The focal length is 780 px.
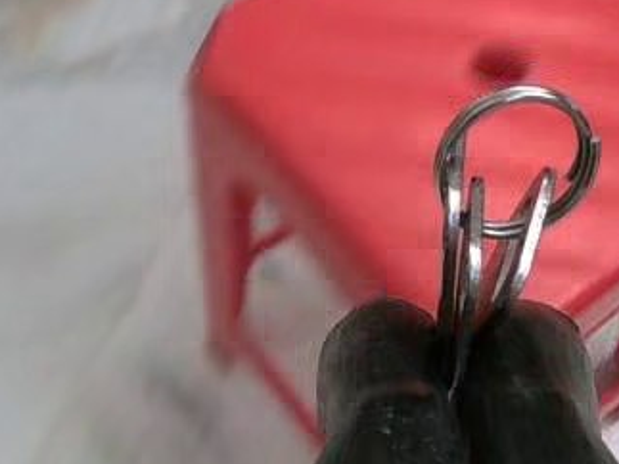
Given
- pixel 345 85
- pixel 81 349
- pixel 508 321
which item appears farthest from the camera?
pixel 81 349

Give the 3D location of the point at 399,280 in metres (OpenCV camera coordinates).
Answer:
(0.044, 0.024, 0.376)

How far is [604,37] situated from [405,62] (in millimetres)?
122

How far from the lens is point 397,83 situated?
17.58 inches

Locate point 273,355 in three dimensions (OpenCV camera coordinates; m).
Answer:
(-0.038, 0.132, 0.827)

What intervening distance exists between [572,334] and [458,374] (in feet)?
0.051

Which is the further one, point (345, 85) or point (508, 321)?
point (345, 85)

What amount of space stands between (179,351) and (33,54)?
436 mm

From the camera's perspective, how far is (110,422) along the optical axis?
80.8cm

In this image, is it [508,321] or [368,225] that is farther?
[368,225]

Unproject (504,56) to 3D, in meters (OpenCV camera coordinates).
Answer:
(0.114, -0.102, 0.456)

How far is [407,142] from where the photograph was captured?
16.64 inches

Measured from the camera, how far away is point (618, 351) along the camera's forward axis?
672 mm

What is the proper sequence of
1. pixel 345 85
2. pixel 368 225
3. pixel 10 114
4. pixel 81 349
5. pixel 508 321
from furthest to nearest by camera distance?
pixel 10 114 > pixel 81 349 > pixel 345 85 > pixel 368 225 > pixel 508 321

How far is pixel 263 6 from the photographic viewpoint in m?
0.483

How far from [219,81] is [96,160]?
1.722ft

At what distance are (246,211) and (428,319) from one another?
45.8cm

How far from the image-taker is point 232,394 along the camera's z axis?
81.5 cm

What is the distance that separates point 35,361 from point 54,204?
0.600ft

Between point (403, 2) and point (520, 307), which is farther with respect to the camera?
point (403, 2)

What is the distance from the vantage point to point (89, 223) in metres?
0.903

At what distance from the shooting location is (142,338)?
2.763 feet

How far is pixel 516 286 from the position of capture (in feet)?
0.290
